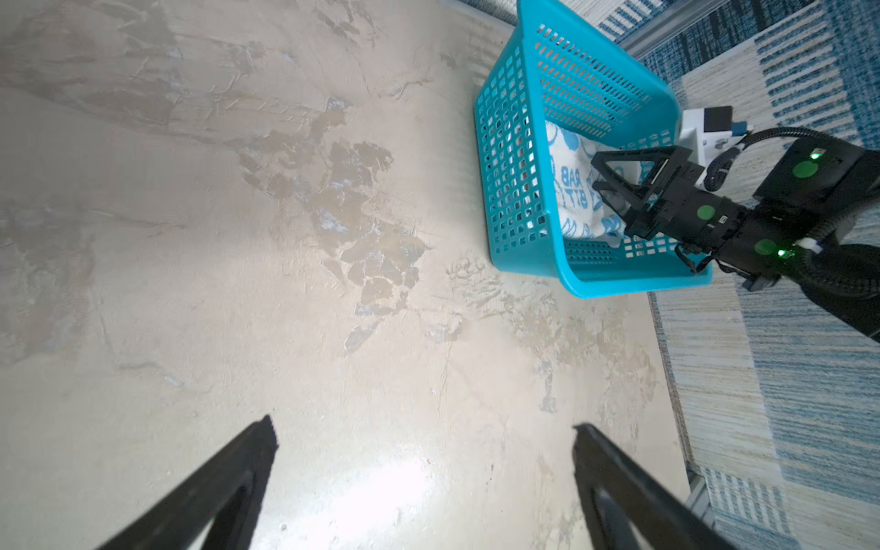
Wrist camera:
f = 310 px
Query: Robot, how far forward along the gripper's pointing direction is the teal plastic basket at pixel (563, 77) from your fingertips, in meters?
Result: about 0.362 meters
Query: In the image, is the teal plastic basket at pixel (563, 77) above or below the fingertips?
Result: above
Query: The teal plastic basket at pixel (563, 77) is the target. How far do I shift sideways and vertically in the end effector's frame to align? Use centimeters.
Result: right: 17.5 centimeters / up: 11.2 centimeters
